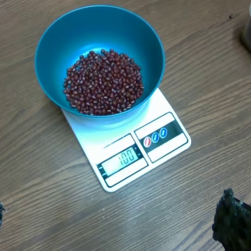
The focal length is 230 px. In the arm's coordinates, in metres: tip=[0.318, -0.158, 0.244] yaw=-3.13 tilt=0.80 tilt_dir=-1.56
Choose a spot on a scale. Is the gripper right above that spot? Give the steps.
Scale: pixel (167, 132)
Spot straight below the gripper: (109, 206)
Offset right in the picture ≈ 0.088 m
Offset up in the picture ≈ 0.109 m
Picture right, in the arm's axes = (cos(yaw), sin(yaw)) = (cos(-3.13), sin(-3.13)) = (-1.000, -0.012)
Picture up, in the arm's axes = (-sin(yaw), cos(yaw)) = (0.012, -1.000)
Move = offset right × picture right + offset up × picture up = 0.088 × (-1.000, -0.012) + 0.109 × (0.012, -1.000) = (-0.087, -0.110) m
Goal = tip + move = (0.318, -0.158) + (-0.087, -0.110) = (0.231, -0.268) m
Length of the move = √((-0.087)² + (-0.110)²) = 0.140 m
Lined up (within 0.02 m)? 0.140 ≥ 0.02, so no
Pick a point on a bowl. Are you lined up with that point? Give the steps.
Bowl: pixel (45, 48)
Spot straight below the gripper: (109, 206)
Offset right in the picture ≈ -0.090 m
Offset up in the picture ≈ 0.200 m
Picture right, in the arm's axes = (cos(yaw), sin(yaw)) = (cos(-3.13), sin(-3.13)) = (-1.000, -0.012)
Picture up, in the arm's axes = (-sin(yaw), cos(yaw)) = (0.012, -1.000)
Move = offset right × picture right + offset up × picture up = -0.090 × (-1.000, -0.012) + 0.200 × (0.012, -1.000) = (0.092, -0.199) m
Goal = tip + move = (0.318, -0.158) + (0.092, -0.199) = (0.410, -0.357) m
Length of the move = √(0.092² + (-0.199)²) = 0.219 m
Lined up (within 0.02 m)? 0.219 ≥ 0.02, so no
